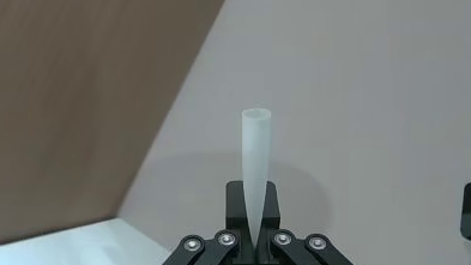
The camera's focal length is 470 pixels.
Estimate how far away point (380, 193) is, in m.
0.754
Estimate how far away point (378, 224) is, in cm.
75.1
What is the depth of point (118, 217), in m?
0.876
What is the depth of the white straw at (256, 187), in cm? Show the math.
Real size ≈ 4.6 cm
Endpoints: (256, 109), (256, 242)
Apparent size = 242 - 109 = 133 px
Distance from the camera = focal length · real size / apparent size = 470 · 4.6 / 133 = 16.3 cm
